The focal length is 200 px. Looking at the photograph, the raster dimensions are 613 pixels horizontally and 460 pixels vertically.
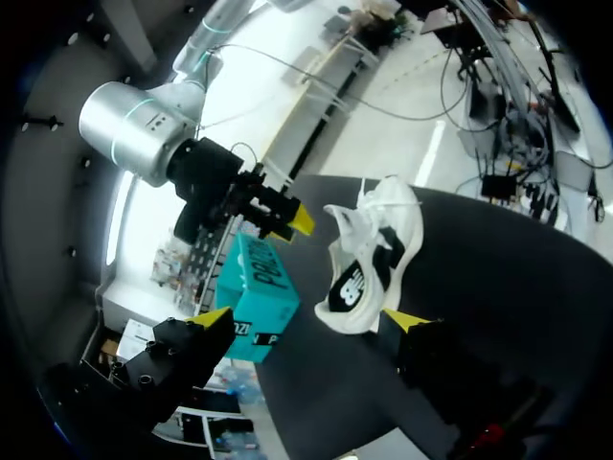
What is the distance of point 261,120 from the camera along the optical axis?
2717 millimetres

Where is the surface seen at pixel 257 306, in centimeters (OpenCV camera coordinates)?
(-12.6, 17.8, 47.5)

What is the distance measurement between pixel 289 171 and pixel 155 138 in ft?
10.629

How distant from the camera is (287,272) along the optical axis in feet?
2.128

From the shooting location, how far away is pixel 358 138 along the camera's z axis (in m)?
2.124

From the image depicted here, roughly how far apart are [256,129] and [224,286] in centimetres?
267.0

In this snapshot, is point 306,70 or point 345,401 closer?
point 345,401

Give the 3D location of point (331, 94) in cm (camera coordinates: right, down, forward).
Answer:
(37.8, -216.6, 255.8)

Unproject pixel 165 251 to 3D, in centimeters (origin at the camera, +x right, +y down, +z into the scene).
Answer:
(-235.7, 27.3, 275.5)

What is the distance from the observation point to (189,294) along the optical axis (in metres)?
2.936

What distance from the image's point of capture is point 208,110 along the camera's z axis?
2.364 metres

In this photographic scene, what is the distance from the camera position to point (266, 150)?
241.2cm

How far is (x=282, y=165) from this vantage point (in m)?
3.166

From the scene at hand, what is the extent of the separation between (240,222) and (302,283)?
2.740 meters

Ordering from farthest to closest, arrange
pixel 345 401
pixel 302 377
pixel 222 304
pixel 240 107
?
pixel 240 107, pixel 222 304, pixel 302 377, pixel 345 401

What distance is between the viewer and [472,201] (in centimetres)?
23.8

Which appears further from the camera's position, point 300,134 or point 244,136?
point 300,134

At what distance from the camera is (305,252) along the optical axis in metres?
0.610

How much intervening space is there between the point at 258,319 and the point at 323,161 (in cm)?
253.1

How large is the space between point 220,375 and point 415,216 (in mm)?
2484

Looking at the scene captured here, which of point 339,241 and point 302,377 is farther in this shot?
point 302,377

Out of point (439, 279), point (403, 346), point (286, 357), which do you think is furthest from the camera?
point (286, 357)

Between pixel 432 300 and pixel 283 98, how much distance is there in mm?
3414
